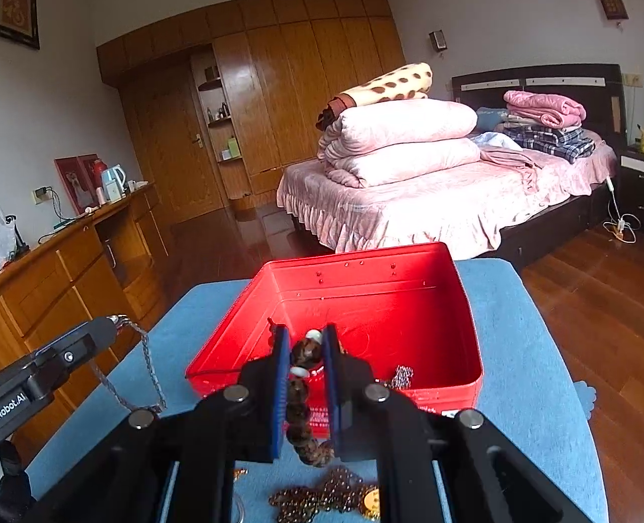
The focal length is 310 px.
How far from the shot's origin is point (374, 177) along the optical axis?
113.5 cm

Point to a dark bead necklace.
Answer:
(320, 498)

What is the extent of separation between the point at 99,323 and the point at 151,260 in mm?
1807

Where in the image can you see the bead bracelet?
[302,403]

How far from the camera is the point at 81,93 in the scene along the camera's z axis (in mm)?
1897

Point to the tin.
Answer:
(456,293)

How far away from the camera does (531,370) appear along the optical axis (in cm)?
23.7

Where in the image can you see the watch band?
(139, 373)

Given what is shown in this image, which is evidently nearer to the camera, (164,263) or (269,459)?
(269,459)

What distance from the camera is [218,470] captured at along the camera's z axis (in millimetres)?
52

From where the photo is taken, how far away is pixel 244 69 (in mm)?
2864

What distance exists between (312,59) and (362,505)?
12.465ft

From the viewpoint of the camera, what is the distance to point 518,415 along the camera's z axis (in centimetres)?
20.0

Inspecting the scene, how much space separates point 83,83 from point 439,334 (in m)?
3.432

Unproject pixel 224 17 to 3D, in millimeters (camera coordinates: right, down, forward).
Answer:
(-1061, -2769, 2541)

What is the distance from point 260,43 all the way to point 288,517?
148.77 inches

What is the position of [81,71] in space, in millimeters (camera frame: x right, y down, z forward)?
(-2318, -1877, 1876)

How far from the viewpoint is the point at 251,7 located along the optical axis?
8.448 ft

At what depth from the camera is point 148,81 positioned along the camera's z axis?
116.31 inches

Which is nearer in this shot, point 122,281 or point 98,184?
point 122,281

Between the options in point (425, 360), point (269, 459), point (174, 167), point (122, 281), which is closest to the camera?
point (269, 459)
